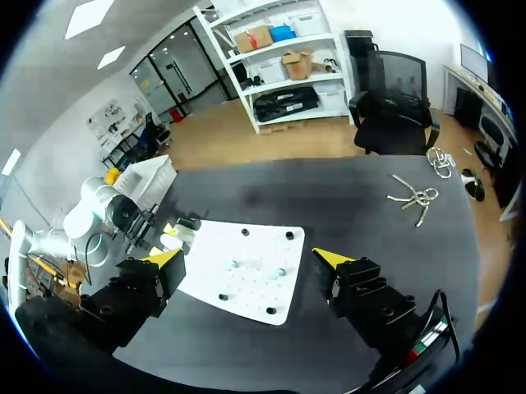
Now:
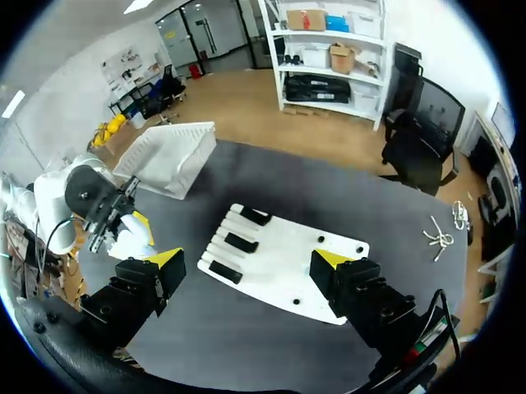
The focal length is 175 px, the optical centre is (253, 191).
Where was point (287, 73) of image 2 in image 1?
[253, 96]
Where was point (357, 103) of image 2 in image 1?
[325, 103]
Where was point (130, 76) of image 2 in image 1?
[116, 130]
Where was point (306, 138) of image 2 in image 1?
[284, 152]
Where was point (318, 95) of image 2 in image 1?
[287, 108]
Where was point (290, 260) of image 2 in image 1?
[219, 256]
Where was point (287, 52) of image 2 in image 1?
[249, 76]
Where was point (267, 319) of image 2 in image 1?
[204, 316]
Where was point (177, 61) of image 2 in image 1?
[158, 108]
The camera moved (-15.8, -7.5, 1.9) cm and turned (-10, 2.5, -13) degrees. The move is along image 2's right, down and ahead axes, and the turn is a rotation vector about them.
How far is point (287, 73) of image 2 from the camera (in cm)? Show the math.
Same point in image 1: (253, 96)
Lens distortion: too large to triangulate
Depth ≈ 181.5 cm
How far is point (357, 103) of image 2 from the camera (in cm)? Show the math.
Same point in image 1: (325, 103)
Lens distortion: too large to triangulate
Depth ≈ 138.5 cm
